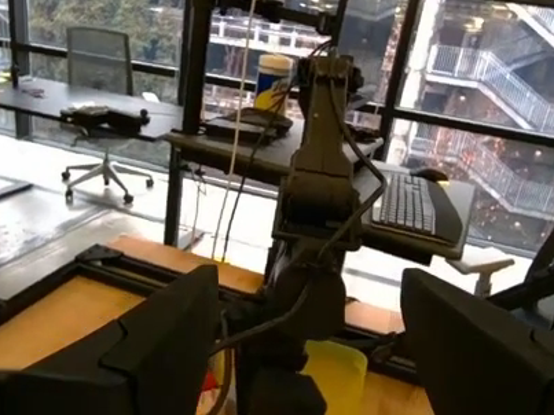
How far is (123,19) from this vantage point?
343.9 centimetres

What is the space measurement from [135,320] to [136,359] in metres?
0.014

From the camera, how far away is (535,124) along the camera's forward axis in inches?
118.56

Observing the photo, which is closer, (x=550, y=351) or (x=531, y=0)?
(x=550, y=351)

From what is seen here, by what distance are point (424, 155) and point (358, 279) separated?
4.322 ft

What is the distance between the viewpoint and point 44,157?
3.617 metres

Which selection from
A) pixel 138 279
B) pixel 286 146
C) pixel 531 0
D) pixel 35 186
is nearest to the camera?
pixel 138 279

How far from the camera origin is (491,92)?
9.929 ft

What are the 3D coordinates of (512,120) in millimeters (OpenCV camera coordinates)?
(1592, -593, 3040)

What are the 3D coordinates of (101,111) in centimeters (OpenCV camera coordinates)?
(-79.5, -43.1, 198.4)

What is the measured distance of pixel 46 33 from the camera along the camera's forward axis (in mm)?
3605

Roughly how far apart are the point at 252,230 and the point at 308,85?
2.402 meters

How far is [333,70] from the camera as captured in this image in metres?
0.509

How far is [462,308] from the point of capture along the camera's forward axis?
0.267 ft

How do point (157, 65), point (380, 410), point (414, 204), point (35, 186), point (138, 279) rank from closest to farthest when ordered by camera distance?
point (380, 410)
point (138, 279)
point (414, 204)
point (35, 186)
point (157, 65)

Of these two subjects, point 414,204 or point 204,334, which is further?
point 414,204

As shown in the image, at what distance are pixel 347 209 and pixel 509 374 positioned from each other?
0.360 m

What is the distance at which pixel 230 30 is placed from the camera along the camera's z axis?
3.217 metres

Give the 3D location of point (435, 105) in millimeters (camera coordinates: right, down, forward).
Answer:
(1105, -718, 3139)

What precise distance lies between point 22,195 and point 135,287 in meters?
2.698

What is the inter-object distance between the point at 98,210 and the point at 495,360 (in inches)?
124.01

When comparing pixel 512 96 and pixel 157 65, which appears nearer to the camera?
pixel 512 96

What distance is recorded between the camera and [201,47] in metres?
1.117
